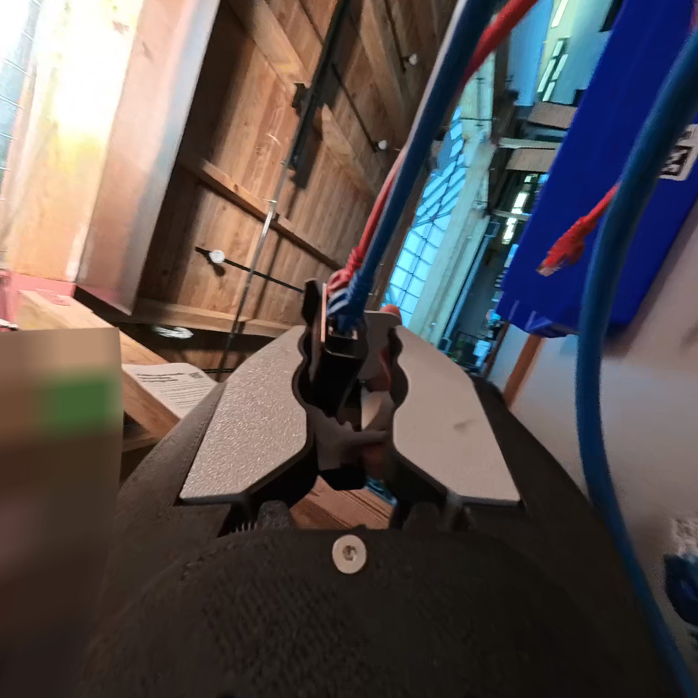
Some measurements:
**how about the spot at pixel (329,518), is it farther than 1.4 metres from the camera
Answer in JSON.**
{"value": false}

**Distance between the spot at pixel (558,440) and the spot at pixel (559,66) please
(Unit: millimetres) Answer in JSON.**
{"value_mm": 6969}

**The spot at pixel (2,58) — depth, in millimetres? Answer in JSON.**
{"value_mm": 1056}

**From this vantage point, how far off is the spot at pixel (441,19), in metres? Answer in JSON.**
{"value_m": 4.712}

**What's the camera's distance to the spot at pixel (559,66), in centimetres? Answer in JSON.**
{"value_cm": 462.4}

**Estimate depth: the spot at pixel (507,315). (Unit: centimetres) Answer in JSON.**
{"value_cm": 44.1}

